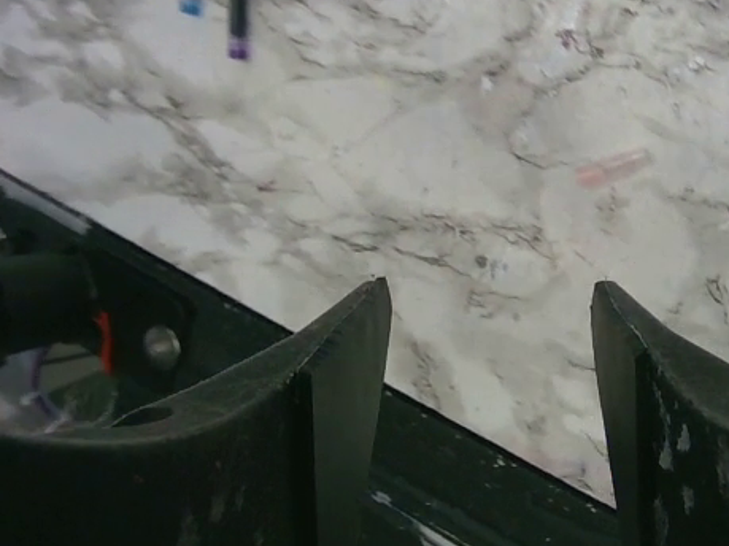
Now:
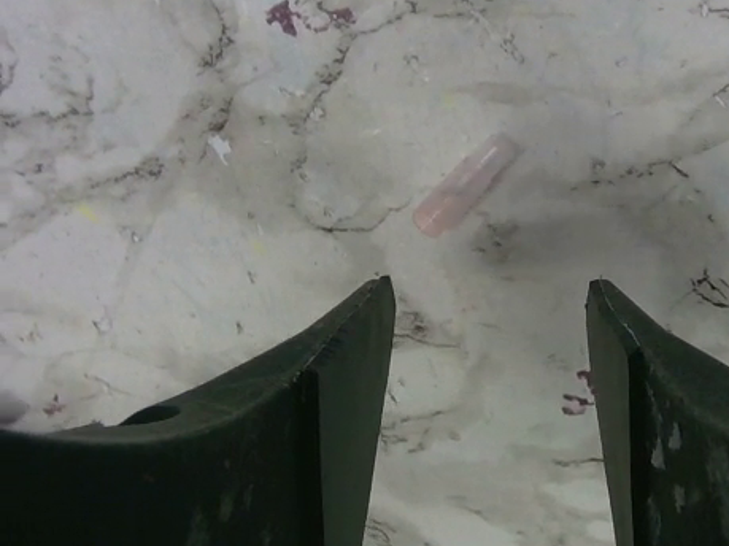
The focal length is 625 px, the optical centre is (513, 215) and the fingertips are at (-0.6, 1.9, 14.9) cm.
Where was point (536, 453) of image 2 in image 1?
[560, 350]
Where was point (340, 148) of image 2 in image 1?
[555, 116]
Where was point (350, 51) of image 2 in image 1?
[591, 70]
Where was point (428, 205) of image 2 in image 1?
[584, 168]
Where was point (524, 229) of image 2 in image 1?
[631, 207]
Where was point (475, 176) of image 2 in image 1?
[621, 165]
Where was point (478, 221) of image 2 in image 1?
[607, 191]
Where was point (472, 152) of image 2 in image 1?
[625, 151]
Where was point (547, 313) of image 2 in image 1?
[617, 261]
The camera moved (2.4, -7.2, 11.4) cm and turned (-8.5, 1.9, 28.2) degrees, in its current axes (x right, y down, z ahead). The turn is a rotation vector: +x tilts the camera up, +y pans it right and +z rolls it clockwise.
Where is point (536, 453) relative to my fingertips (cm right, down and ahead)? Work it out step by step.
In image 1: (560, 350)
Lens distortion: small
Corrected for the turn = (560, 350) rotated by (8.5, -1.9, -28.2) degrees = (574, 226)
Parallax in y = 226 − 453 = -227 px
Pixels from centre = 226 − 215 = 11 px
Depth = (focal length × move down − pixels from centre × move ahead) / parallax = (625 × (-7.2) − 11 × 11.4) / (-227) = (-4500 − 125.4) / (-227) = -4625.4 / (-227) = 20.4 cm
Right of the camera = (x − centre x) × depth / focal length = (536 − 513) × 20.4 / 625 = 0.8 cm
Down from the camera = (y − centre y) × depth / focal length = (453 − 215) × 20.4 / 625 = 7.8 cm
From the fingertips = (right, down, depth) − fingertips = (0.8, 7.8, 20.4) − (-0.6, 1.9, 14.9) = (1.4, 5.9, 5.5) cm
Would the fingertips close on that exact spot? no
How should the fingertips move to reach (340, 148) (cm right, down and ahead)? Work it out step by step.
In image 1: (555, 116)
Lens distortion: small
Corrected for the turn = (555, 116) rotated by (8.5, -1.9, -28.2) degrees = (460, 18)
Parallax in y = 18 − 148 = -130 px
Pixels from centre = 18 − 215 = -197 px
Depth = (focal length × move down − pixels from centre × move ahead) / parallax = (625 × (-7.2) − (-197) × 11.4) / (-130) = (-4500 − (-2245.8)) / (-130) = -2254.2 / (-130) = 17.3 cm
Right of the camera = (x − centre x) × depth / focal length = (340 − 513) × 17.3 / 625 = -4.8 cm
Down from the camera = (y − centre y) × depth / focal length = (148 − 215) × 17.3 / 625 = -1.9 cm
From the fingertips = (right, down, depth) − fingertips = (-4.8, -1.9, 17.3) − (-0.6, 1.9, 14.9) = (-4.2, -3.8, 2.4) cm
Would the fingertips close on that exact spot? no
